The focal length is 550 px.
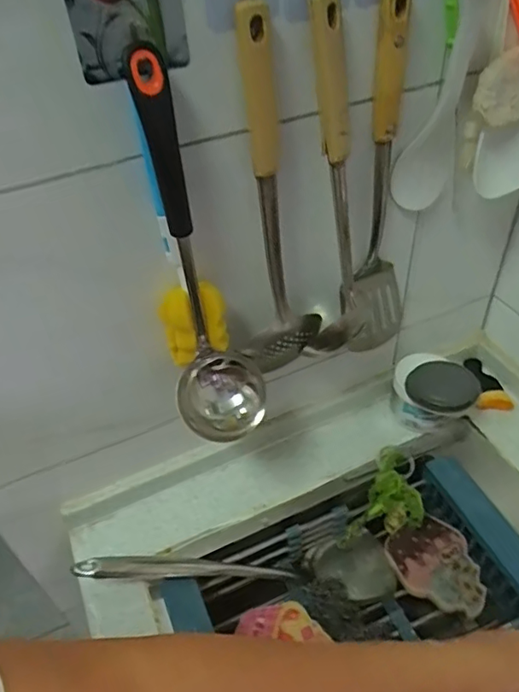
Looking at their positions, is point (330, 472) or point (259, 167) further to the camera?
point (330, 472)

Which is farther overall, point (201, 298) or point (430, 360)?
point (430, 360)

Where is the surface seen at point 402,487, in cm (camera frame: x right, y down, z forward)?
(16.4, 16.3, 63.7)

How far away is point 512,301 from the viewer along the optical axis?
72.5 centimetres

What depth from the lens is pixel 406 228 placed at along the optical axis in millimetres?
595

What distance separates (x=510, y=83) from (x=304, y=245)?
23.4cm

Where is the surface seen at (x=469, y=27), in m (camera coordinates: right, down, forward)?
(0.165, -0.249, 0.433)

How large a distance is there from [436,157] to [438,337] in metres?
0.294

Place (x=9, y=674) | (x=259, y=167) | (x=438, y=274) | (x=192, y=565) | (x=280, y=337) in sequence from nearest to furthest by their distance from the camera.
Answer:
(x=9, y=674), (x=259, y=167), (x=280, y=337), (x=192, y=565), (x=438, y=274)

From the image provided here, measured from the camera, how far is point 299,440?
725mm

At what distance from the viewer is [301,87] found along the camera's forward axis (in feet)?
1.434

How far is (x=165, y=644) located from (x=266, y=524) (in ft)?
1.064

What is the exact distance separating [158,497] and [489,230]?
0.509m

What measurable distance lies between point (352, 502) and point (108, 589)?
0.295 metres

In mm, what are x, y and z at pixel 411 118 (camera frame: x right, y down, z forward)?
(140, -210, 511)

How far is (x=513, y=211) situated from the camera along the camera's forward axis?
2.154 ft

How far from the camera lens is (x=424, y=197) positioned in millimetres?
569

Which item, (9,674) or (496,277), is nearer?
(9,674)

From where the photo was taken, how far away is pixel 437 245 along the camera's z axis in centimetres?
63.8

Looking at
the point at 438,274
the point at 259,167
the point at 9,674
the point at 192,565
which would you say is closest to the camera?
the point at 9,674

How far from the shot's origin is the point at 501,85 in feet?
1.601

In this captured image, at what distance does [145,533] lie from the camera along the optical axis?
0.646m

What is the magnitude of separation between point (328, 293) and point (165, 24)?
1.124 feet
